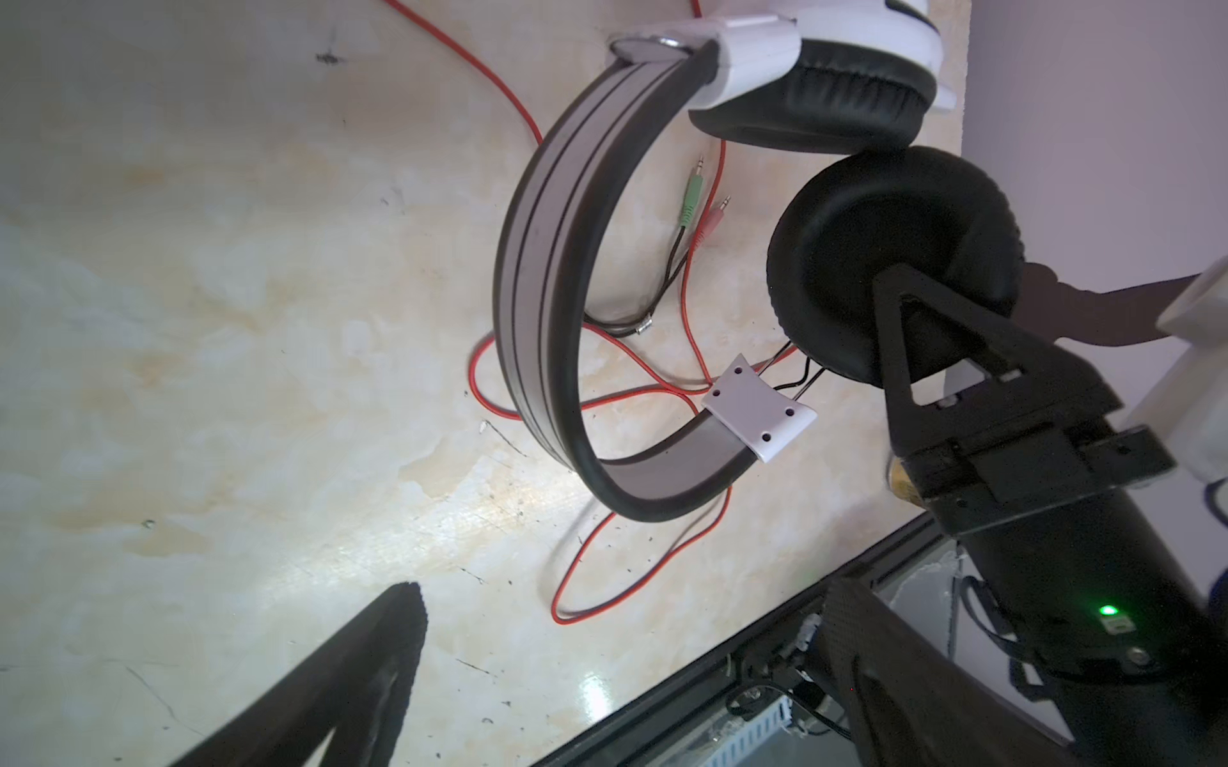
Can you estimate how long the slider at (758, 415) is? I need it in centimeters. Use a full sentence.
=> Measured along its longest side, the slider at (758, 415) is about 4.5cm.
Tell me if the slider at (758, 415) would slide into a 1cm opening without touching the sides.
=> No.
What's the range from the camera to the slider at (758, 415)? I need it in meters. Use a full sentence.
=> The slider at (758, 415) lies at roughly 0.207m from the camera.
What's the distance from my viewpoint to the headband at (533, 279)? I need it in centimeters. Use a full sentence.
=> Relative to the camera, the headband at (533, 279) sits at a depth of 11.5cm.
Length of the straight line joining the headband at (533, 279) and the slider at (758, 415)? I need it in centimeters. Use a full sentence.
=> Between the headband at (533, 279) and the slider at (758, 415), the distance is 13.6cm.
